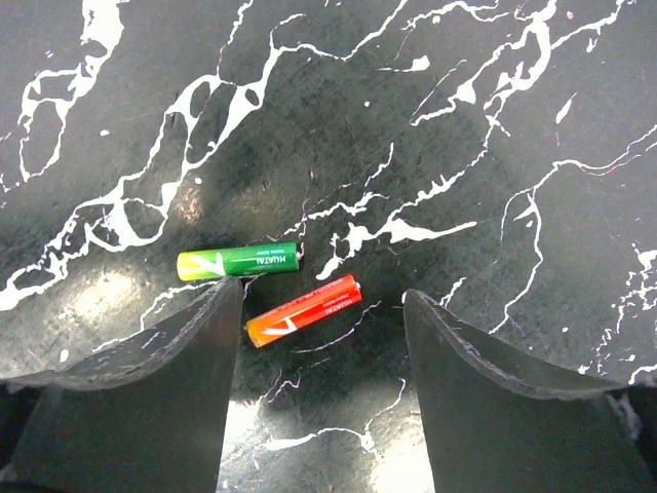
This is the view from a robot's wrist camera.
Q: What gripper opening do I need for the green battery near x=277, y=257?
A: 0.4 inches.
Q: I'd like the distance from the camera to the green battery near x=277, y=257.
A) 1.7 inches
B) 2.6 inches
C) 5.7 inches
D) 3.8 inches
A: C) 5.7 inches
Q: Estimate the physical length of the green battery near x=277, y=257 from the picture.
A) 3.2 inches
B) 5.7 inches
C) 1.8 inches
A: C) 1.8 inches
